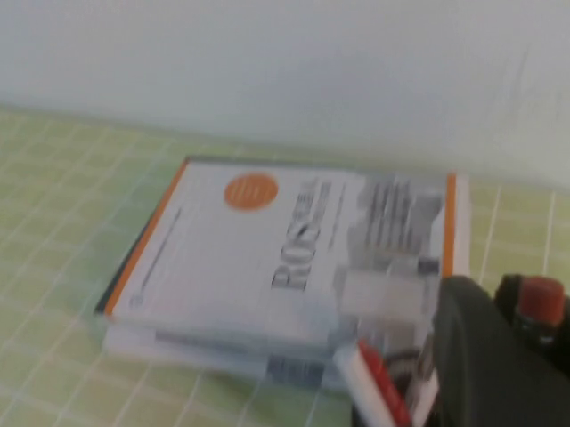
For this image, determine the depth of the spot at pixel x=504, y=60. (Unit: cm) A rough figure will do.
~45 centimetres.
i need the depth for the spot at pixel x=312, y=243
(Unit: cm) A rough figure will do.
~44 centimetres.
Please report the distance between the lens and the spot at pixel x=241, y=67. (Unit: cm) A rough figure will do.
~56 centimetres.
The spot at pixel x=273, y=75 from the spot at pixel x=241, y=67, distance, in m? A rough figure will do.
~0.04 metres.
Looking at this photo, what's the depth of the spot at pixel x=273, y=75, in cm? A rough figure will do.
~55 centimetres.
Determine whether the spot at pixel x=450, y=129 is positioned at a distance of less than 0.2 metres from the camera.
No.
